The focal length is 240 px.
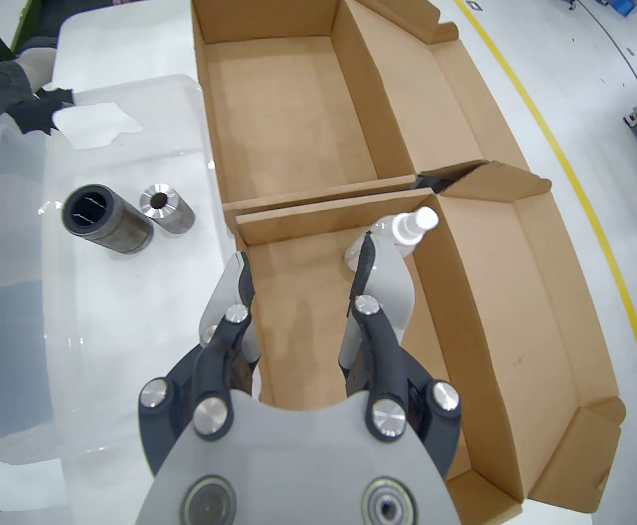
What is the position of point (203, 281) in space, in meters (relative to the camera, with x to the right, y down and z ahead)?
(-0.124, 0.031, 0.272)

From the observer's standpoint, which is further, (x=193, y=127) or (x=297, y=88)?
(x=297, y=88)

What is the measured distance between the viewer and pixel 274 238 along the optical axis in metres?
0.276

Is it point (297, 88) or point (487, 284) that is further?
point (297, 88)

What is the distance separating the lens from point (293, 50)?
359 mm

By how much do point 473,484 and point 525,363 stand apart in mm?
143

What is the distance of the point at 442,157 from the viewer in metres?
0.290

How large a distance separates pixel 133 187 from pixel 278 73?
26.1 centimetres

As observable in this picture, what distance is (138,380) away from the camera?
0.793 ft

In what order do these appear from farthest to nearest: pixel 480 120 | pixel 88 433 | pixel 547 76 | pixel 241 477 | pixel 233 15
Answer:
pixel 547 76, pixel 480 120, pixel 233 15, pixel 88 433, pixel 241 477

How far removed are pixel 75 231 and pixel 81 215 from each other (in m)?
0.031

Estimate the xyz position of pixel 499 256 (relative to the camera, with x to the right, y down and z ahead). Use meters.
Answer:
(0.227, 0.002, 0.278)

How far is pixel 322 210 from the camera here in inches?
9.21

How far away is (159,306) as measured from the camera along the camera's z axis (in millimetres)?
260

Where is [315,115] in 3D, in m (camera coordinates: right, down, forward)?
(0.005, -0.200, 0.336)

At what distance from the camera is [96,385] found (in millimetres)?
235

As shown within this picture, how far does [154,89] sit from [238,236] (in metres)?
0.162

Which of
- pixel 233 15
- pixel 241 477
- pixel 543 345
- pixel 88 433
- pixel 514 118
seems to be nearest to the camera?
pixel 241 477

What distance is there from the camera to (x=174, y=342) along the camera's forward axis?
254 mm

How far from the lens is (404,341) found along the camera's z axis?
279 mm

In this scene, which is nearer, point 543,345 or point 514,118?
point 543,345

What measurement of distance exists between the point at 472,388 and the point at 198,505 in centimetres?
29.5

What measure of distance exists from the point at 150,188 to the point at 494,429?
42.5 cm
